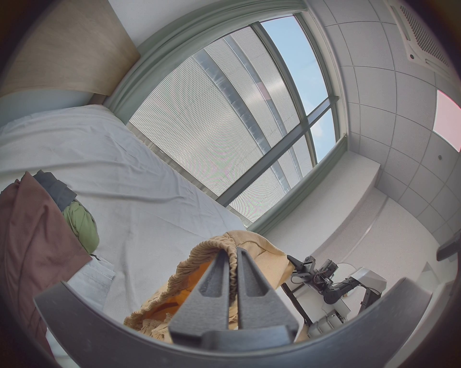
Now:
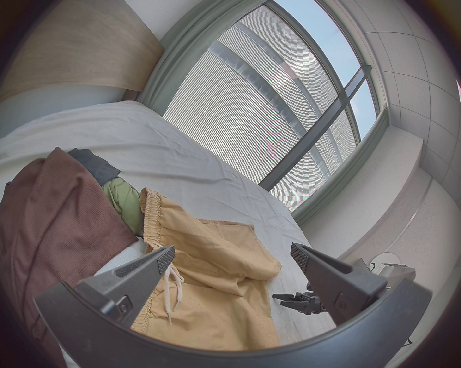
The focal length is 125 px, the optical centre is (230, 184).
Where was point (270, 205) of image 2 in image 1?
[224, 222]
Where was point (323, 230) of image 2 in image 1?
[278, 243]
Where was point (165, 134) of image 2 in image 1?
[124, 148]
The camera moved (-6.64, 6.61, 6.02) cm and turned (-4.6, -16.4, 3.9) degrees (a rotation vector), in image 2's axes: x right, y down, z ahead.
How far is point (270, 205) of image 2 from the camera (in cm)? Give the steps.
In image 1: (224, 222)
Lens distortion: small
Without the rotation = (224, 222) rotated by (4.6, 16.4, -3.9) degrees = (262, 211)
Shift in x = 262 − 270 = -8 px, too small to triangulate
Depth ≈ 106.5 cm
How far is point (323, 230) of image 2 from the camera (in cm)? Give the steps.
In image 1: (278, 243)
Lens distortion: too large to triangulate
Depth ≈ 160.7 cm
